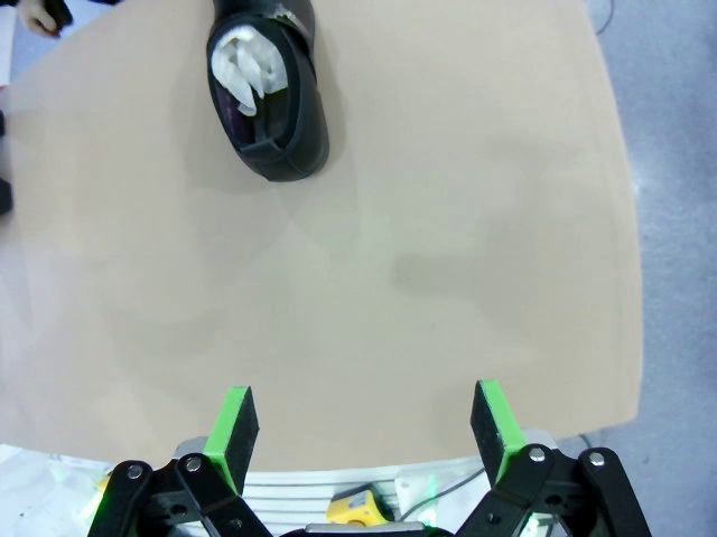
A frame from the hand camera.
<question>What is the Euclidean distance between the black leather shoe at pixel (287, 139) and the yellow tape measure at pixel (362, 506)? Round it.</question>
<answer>Approximately 49 cm.</answer>
